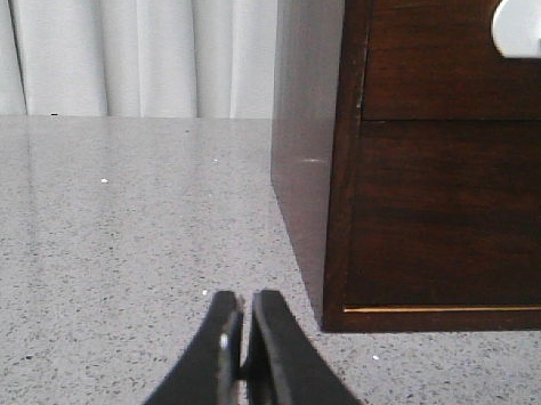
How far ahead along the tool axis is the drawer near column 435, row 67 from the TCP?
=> 16.2 cm or so.
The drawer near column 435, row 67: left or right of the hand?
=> Right, that's it.
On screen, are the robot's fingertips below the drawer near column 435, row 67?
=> Yes.
